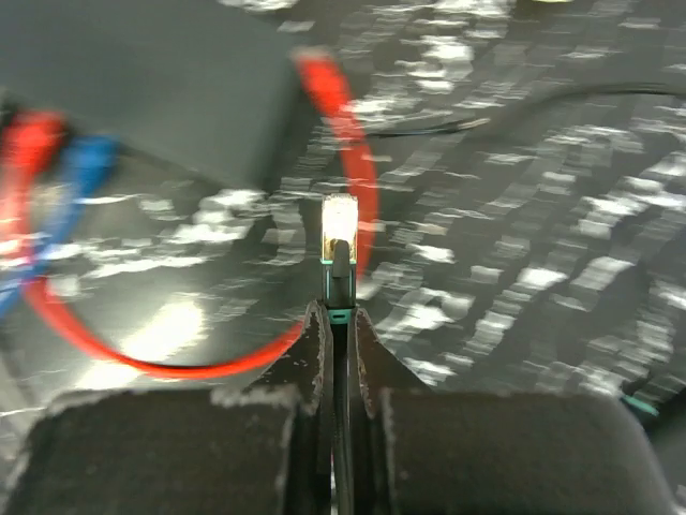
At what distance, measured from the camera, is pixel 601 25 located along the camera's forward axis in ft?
1.146

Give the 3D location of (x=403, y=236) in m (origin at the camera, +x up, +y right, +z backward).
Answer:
(0.018, 0.041, -0.303)

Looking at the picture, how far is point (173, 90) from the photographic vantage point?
0.763 ft

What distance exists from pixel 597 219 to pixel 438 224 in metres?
0.152

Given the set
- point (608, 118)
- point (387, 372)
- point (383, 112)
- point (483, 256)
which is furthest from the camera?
point (608, 118)

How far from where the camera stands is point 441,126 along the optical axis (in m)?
0.309

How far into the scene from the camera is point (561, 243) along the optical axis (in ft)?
1.131

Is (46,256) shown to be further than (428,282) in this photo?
No

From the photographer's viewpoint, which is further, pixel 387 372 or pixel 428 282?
pixel 428 282

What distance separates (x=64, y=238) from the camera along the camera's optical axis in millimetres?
242

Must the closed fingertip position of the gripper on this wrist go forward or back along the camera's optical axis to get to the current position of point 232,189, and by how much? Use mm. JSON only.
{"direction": "forward", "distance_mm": 119}

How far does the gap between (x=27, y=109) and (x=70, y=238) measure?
0.074 metres

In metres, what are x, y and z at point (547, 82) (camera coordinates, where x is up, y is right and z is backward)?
(0.145, 0.161, -0.335)

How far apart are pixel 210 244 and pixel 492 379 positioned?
9.27 inches

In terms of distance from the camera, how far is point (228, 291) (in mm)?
270

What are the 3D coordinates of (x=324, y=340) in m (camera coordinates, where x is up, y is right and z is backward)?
(-0.021, -0.006, -0.111)

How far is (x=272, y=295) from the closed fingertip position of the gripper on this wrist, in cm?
13.7

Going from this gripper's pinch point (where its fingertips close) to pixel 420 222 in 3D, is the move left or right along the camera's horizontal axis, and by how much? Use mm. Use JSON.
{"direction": "right", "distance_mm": 55}

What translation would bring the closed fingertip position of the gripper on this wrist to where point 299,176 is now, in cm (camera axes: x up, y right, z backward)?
(7.6, -3.0, -13.1)

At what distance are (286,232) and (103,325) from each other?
4.89 inches

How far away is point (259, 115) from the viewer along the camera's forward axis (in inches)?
9.71

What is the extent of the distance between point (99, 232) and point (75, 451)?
25.2 cm

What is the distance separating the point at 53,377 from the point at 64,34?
189 mm

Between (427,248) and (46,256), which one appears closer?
(46,256)

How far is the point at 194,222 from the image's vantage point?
262 mm

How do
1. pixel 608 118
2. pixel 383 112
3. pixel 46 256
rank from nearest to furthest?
pixel 46 256, pixel 383 112, pixel 608 118

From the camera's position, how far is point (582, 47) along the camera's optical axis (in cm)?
34.4
